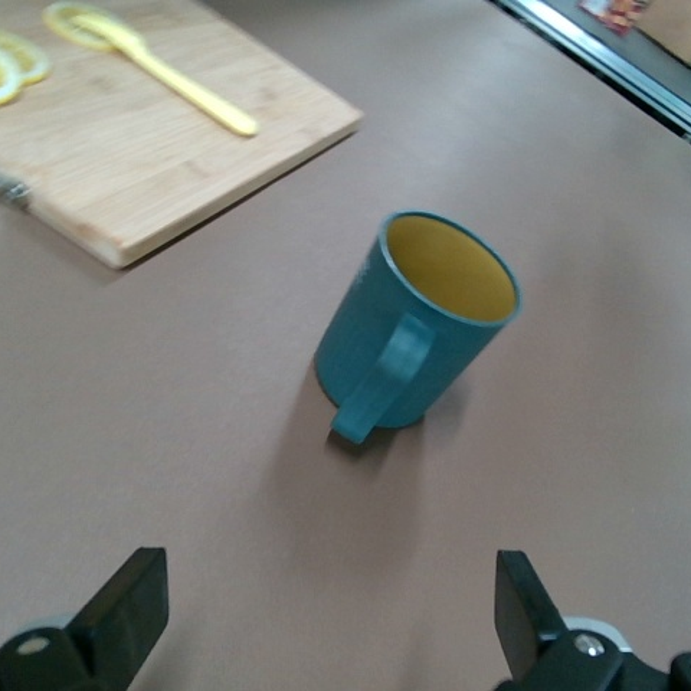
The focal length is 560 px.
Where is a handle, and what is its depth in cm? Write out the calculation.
Location: (400, 360)
Opposite edges: (370, 370), (400, 392)
Apparent span = √((400 − 370)² + (392 − 370)²) = 37 px
Physical span ≈ 1.7 cm
Depth = focal length × physical span ÷ apparent span = 560 × 1.7 ÷ 37 = 25.7 cm
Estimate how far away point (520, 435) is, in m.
0.363
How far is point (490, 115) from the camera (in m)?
0.772
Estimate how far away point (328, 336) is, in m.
0.309
